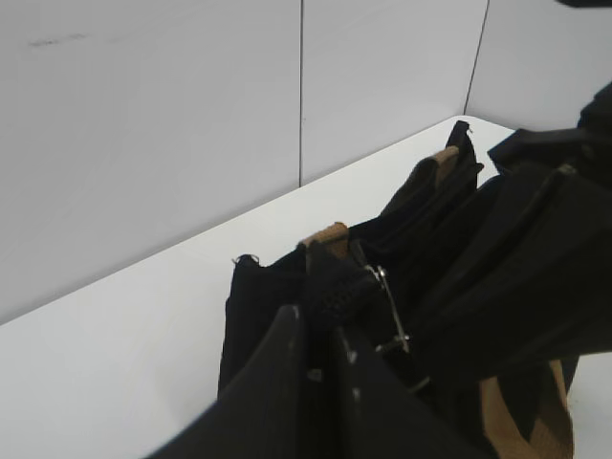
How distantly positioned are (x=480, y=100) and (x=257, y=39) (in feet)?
1.587

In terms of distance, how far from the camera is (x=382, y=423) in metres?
0.070

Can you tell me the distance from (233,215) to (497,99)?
504 millimetres

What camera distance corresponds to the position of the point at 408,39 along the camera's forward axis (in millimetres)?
647

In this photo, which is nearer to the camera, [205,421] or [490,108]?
[205,421]

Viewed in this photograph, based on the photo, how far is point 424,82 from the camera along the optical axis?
28.26 inches

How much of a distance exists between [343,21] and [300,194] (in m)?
0.211

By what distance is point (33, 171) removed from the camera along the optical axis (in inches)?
15.39

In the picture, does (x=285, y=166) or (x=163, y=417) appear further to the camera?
(x=285, y=166)

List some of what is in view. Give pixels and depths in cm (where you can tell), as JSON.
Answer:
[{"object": "zipper", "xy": [393, 304]}, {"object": "grey wall", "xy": [143, 125], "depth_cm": 43.8}]

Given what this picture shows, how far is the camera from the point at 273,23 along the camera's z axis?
48.4 cm

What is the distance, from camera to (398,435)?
0.217 ft

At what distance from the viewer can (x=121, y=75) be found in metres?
0.404

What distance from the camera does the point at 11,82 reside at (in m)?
0.351

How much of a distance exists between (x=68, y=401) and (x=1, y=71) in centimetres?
25.0

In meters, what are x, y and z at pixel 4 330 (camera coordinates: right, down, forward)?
(-0.267, 0.100, 0.415)

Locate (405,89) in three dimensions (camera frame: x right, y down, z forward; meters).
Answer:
(0.143, -0.187, 0.693)

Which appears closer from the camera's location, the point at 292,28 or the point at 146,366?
the point at 146,366
